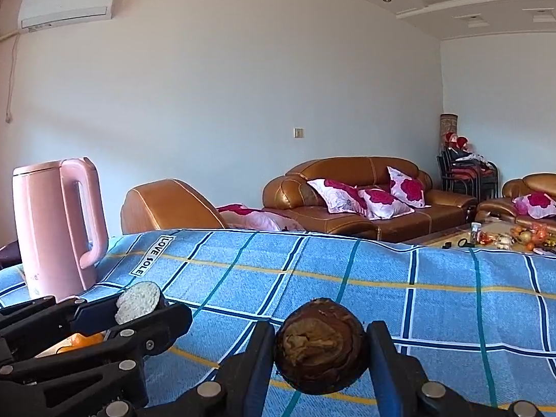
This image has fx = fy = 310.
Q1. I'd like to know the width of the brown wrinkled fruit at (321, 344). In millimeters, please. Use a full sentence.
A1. Width-wise, the brown wrinkled fruit at (321, 344) comes in at 35 millimeters.

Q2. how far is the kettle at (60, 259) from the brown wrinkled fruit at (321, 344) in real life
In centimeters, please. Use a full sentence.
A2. The Euclidean distance from the brown wrinkled fruit at (321, 344) to the kettle at (60, 259) measures 47.0 centimeters.

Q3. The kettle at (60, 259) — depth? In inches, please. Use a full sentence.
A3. Seen from the camera, the kettle at (60, 259) lies at a depth of 14.2 inches.

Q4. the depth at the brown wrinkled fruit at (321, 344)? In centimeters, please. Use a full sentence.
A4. The z-distance from the camera to the brown wrinkled fruit at (321, 344) is 10.7 centimeters.

